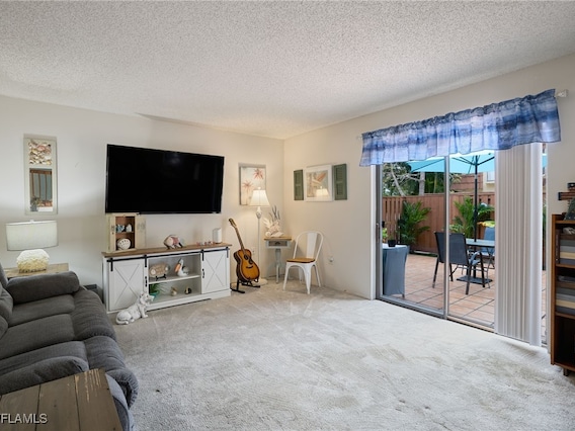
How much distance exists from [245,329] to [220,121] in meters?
2.83

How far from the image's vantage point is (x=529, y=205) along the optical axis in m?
2.58

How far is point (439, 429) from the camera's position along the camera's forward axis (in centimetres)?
169

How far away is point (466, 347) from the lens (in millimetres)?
2613

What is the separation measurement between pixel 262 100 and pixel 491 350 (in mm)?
3303

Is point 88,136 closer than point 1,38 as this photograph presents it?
No

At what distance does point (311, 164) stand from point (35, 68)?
11.1ft

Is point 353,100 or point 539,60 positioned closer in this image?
point 539,60

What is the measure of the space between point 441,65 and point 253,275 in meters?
3.57

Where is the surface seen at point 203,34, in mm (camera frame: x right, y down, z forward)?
(-573, -1249, 2174)

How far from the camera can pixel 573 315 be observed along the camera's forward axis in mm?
2128

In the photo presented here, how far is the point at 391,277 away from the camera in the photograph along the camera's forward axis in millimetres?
4091

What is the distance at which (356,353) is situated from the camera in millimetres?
2575

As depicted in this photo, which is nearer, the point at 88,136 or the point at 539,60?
the point at 539,60

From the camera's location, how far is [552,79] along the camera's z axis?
2.46 meters

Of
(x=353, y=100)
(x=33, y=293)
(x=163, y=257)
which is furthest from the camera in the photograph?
(x=163, y=257)

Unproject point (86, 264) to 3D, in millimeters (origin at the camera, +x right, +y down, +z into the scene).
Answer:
(-2427, 595, 3882)

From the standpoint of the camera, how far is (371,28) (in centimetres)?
206

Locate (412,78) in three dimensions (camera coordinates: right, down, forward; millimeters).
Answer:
(1187, -1298, 2880)

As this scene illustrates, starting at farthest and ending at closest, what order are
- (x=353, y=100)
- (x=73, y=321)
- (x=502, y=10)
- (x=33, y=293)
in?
(x=353, y=100)
(x=33, y=293)
(x=73, y=321)
(x=502, y=10)

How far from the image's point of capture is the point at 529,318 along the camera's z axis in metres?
2.60

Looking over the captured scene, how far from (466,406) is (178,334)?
2.48 m

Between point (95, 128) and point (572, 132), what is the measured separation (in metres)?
4.89
